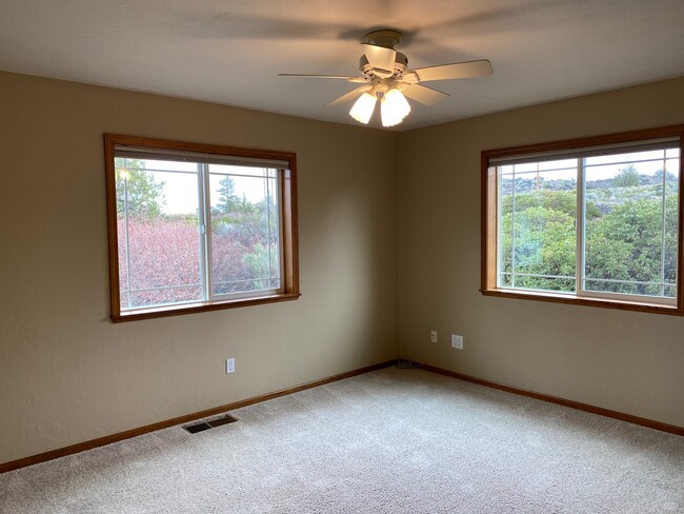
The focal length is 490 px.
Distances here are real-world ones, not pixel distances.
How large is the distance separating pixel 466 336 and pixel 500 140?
1.75 meters

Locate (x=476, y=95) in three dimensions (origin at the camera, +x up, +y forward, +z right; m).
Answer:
(1.16, 3.53, 0.97)

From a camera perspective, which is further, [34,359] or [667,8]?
[34,359]

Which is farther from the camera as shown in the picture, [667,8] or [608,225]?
[608,225]

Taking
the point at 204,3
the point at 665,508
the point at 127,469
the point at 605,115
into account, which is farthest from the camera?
the point at 605,115

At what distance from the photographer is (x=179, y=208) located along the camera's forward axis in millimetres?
3627

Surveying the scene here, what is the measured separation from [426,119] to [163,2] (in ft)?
9.09

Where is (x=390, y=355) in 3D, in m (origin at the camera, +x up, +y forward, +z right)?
(-1.00, 5.00, 0.50)

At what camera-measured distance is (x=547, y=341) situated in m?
3.90

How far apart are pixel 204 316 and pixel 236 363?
1.57 ft

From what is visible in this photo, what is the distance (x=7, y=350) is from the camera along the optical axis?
2.87 meters

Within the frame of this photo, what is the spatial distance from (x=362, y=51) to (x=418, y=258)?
2.57 m

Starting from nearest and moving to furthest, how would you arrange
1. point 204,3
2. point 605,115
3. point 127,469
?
1. point 204,3
2. point 127,469
3. point 605,115

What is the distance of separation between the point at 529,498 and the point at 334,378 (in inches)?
87.1

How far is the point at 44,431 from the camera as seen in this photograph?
300 cm

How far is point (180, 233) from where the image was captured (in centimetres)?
364

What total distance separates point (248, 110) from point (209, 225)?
97 centimetres

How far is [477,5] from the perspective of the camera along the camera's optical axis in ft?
6.79

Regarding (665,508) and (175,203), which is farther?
(175,203)

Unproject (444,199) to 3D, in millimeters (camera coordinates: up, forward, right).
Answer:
(533, 4559, 954)

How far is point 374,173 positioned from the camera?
15.6 feet

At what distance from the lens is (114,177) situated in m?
3.22

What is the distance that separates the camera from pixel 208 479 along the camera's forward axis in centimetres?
276
